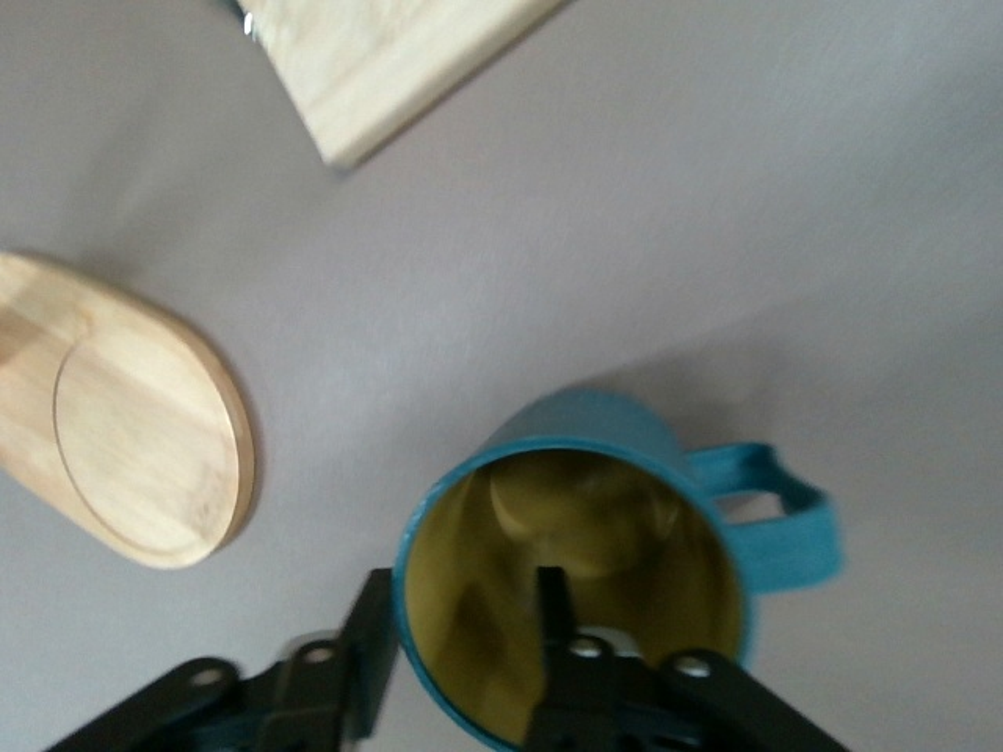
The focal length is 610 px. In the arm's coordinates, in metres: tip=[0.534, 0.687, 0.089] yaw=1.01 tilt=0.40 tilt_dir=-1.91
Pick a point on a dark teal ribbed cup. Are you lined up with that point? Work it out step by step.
Dark teal ribbed cup: at (605, 566)
Going straight down, the gripper lands at: (465, 599)
Error right in the picture ≈ 0.023 m
Error up in the picture ≈ -0.022 m, ignoring height (the point only appears above the landing spot because of the viewpoint)
Picture right, in the arm's axes = (cos(yaw), sin(yaw)) = (cos(1.01), sin(1.01)) = (0.532, 0.847)
Picture up, in the arm's axes = (-sin(yaw), cos(yaw)) = (-0.847, 0.532)
Move = error right · picture right + error up · picture up = 0.023 · (0.532, 0.847) + (-0.022) · (-0.847, 0.532) = (0.031, 0.008) m
Target = tip + move = (0.534, 0.687) + (0.031, 0.008) = (0.565, 0.695) m
Length of the move = √(0.031² + 0.008²) = 0.032 m
Lined up (within 0.02 m)? 0.032 ≥ 0.02, so no
